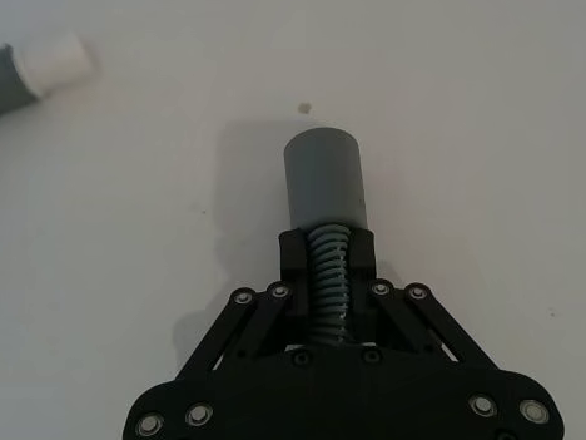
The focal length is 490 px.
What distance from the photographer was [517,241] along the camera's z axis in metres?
0.16

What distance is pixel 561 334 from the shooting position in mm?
149

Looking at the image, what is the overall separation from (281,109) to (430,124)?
5.7 centimetres

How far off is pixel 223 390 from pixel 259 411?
1.1 centimetres

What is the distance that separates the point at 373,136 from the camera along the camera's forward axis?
0.18 m

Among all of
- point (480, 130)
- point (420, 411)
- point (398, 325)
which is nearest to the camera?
point (420, 411)

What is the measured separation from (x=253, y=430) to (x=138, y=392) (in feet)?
0.21

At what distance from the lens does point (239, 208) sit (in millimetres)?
172

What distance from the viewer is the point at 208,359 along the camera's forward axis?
13.0cm

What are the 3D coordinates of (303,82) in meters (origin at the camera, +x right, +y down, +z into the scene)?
(0.004, -0.055, 0.191)

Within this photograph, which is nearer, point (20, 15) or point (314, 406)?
point (314, 406)

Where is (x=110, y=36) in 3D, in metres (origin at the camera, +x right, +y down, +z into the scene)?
(-0.078, -0.078, 0.207)

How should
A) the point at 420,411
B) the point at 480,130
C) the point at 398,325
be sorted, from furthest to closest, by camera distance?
the point at 480,130
the point at 398,325
the point at 420,411

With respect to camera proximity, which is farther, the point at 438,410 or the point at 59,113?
the point at 59,113

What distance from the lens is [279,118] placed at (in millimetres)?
185

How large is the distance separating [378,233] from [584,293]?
6.7 cm

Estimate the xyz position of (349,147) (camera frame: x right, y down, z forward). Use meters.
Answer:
(0.020, -0.025, 0.168)

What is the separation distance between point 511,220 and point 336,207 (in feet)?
0.20

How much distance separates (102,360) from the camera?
6.13 inches

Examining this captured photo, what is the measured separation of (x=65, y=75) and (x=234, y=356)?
13.7 cm

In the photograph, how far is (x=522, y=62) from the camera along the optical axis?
0.19 m

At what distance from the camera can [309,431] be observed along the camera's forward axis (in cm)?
9.9

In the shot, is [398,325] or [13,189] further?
[13,189]
